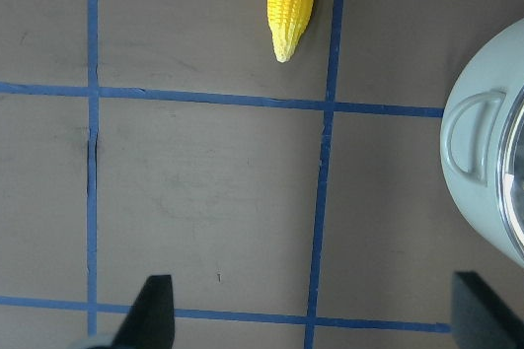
Is the pot seen at [512, 140] still farther away than 39 cm along the line the tool tip is pointing? no
The gripper needs to line up with the pot seen at [512, 140]; what side-to-side move does that take? right: 16.2 cm
camera image wise should i go up or down to be aiming at the pot seen at [512, 140] up
